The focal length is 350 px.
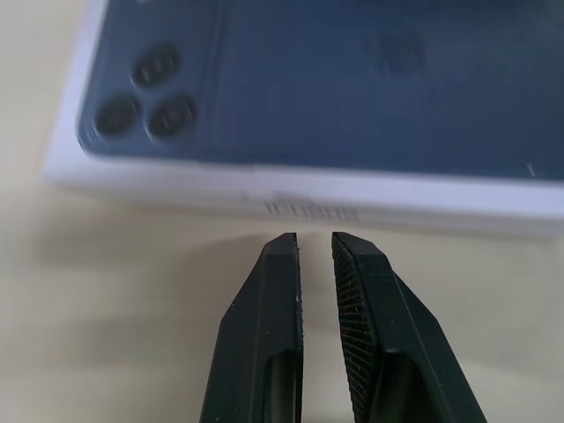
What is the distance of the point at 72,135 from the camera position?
104mm

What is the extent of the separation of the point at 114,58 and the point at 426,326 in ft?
0.369

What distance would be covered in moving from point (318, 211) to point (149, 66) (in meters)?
0.067

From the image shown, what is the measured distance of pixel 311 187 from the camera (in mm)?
91

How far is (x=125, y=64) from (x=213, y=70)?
0.029m

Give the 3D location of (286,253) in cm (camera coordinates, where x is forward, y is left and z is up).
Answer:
(8.0, -0.1, -0.9)

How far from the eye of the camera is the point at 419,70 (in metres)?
0.093

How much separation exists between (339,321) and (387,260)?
20mm

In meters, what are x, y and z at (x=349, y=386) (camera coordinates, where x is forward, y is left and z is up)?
(0.075, -0.015, -0.038)

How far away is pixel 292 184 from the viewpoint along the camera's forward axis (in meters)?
0.092

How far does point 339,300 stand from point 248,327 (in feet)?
0.104

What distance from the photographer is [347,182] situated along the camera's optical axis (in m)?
0.090

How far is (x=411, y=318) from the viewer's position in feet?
0.210

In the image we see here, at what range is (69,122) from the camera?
0.105 metres

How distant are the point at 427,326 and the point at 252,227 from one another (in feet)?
0.185

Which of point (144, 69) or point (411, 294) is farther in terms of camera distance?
point (144, 69)

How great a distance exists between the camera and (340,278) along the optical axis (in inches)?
3.34

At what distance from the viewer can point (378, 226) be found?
100 millimetres

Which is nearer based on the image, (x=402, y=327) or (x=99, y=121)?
(x=402, y=327)

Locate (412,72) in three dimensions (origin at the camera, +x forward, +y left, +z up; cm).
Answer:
(9.2, -3.5, 3.8)
